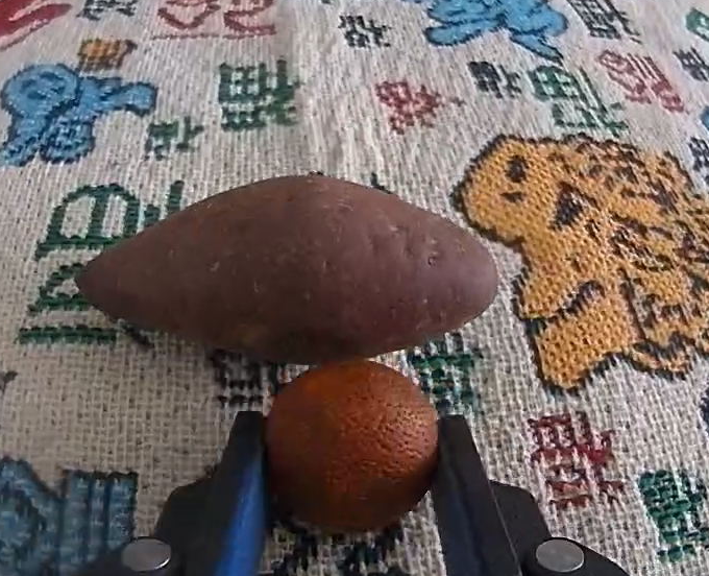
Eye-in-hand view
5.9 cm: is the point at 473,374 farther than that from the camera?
yes
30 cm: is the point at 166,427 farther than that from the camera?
no
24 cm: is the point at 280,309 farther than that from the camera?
no
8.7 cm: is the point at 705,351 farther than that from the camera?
yes
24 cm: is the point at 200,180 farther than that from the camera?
no
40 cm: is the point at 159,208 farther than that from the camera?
no
